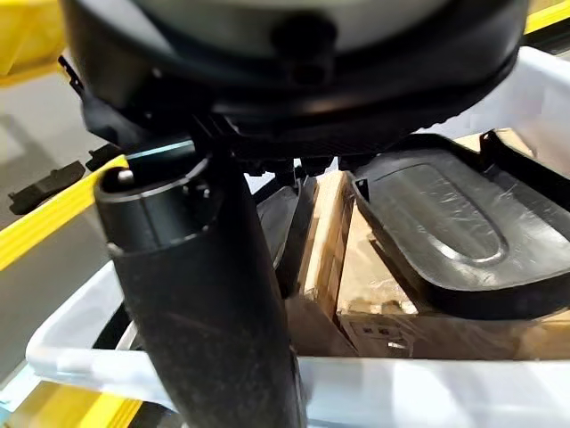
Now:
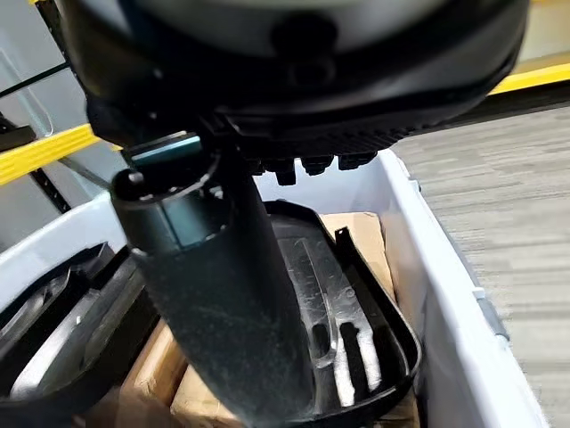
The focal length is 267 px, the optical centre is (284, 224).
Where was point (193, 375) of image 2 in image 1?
[352, 281]
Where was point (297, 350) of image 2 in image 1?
on the gripper
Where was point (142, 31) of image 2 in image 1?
on the gripper
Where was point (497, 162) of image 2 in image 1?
out of view
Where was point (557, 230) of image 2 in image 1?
out of view
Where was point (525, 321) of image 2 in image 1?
out of view
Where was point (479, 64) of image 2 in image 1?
on the gripper
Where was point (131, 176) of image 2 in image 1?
on the gripper
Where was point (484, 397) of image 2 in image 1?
out of view
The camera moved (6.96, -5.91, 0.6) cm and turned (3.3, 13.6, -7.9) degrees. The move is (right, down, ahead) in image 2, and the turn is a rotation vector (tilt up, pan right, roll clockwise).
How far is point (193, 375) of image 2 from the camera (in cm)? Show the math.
In image 1: (352, 281)
Lens distortion: small
Corrected for the turn = (352, 281) rotated by (-3.3, -13.6, 7.9) degrees = (279, 300)
Disparity in x = 279 - 193 = 86 px
Pixels from centre = 279 - 284 = -5 px
Depth = (focal length · move right - pixels from centre · move ahead) / disparity = (267 · 6.96 - (-5) · 0.6) / 86 = (1858.32 - (-3)) / 86 = 1861.32 / 86 = 21.6 cm
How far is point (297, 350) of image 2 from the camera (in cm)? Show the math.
In image 1: it moves with the camera, so can't triangulate
Estimated depth ≈ 8.0 cm
